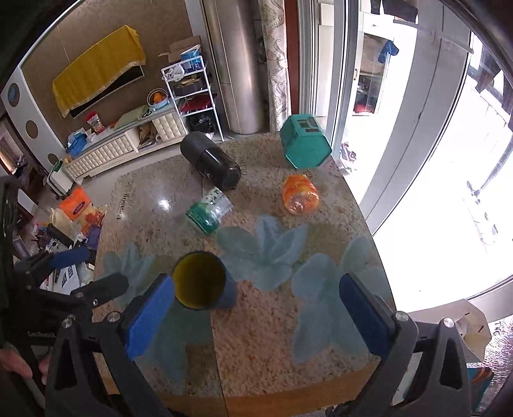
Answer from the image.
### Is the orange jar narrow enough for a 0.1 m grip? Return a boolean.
True

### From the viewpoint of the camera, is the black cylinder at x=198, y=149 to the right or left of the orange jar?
left

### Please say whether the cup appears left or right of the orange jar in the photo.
left

